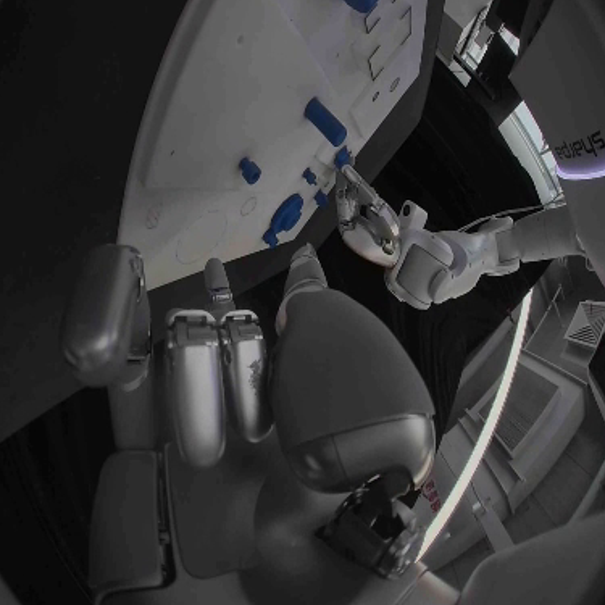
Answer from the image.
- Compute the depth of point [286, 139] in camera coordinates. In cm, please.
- About 16.8 cm
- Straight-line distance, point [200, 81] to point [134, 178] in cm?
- About 6.3 cm
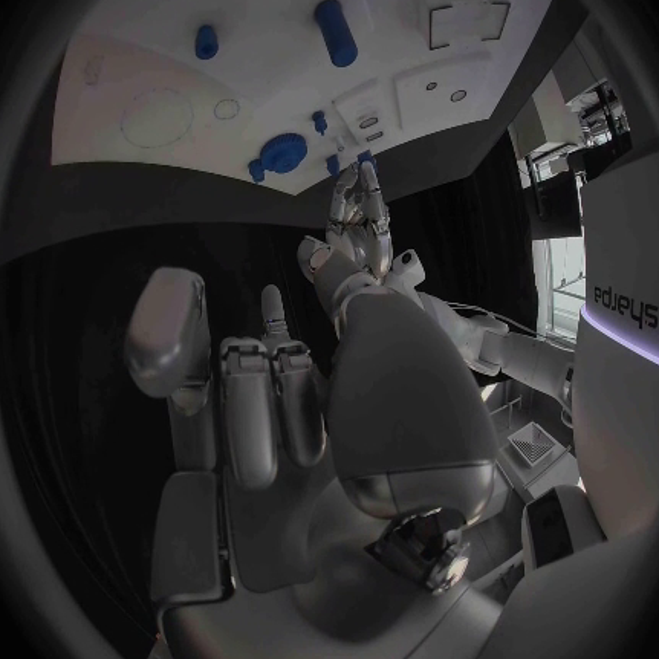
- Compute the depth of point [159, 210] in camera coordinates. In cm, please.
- About 22.1 cm
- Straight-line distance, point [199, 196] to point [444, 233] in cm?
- About 140.3 cm
